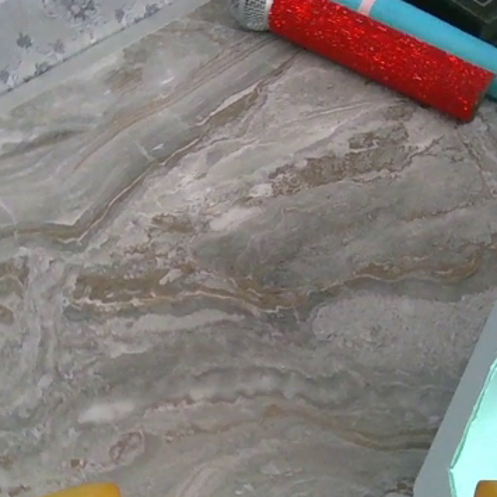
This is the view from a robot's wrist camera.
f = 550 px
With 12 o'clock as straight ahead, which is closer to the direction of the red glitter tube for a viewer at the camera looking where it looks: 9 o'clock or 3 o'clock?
3 o'clock
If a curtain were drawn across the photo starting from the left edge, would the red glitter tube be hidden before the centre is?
no
